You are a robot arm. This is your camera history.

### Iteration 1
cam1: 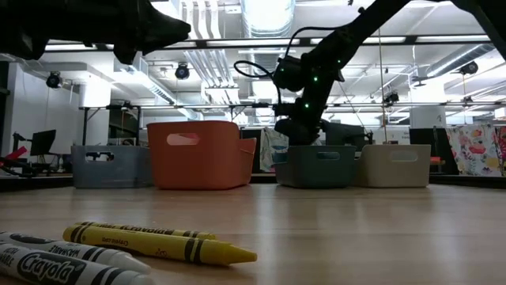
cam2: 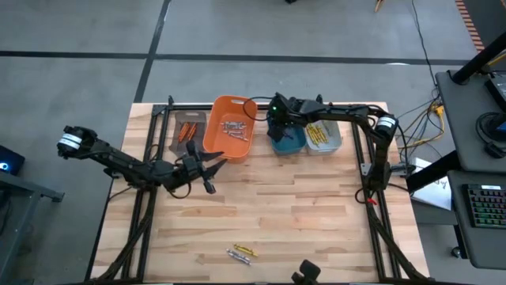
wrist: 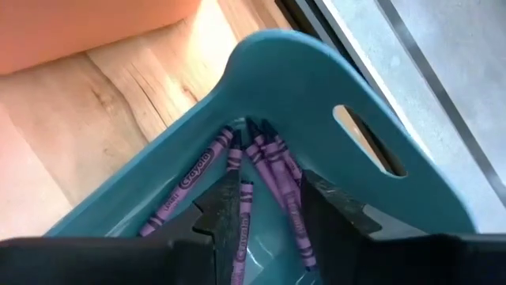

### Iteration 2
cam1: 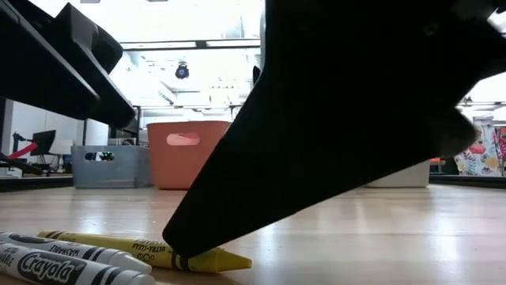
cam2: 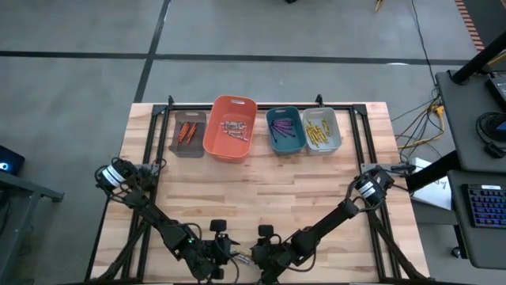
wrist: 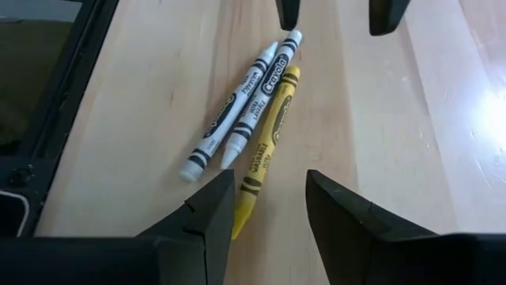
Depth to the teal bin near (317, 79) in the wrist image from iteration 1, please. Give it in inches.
4.5 in.
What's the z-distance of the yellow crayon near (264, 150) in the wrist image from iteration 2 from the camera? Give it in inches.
4.7 in.
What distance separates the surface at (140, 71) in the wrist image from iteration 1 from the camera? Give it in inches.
6.4 in.
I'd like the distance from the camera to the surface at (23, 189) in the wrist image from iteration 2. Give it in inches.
4.1 in.
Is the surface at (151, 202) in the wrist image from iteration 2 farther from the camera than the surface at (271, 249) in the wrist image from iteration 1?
No.
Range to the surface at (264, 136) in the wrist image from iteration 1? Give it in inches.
6.5 in.
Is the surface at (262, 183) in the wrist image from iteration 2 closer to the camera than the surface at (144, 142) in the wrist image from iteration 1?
Yes.
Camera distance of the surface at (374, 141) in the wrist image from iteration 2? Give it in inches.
5.2 in.
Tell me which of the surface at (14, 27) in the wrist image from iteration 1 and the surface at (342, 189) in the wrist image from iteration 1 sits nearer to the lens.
The surface at (14, 27) in the wrist image from iteration 1.
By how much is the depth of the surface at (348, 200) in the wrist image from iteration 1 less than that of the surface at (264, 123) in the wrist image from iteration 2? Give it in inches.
2.2 in.
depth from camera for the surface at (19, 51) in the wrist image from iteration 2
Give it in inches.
5.4 in.
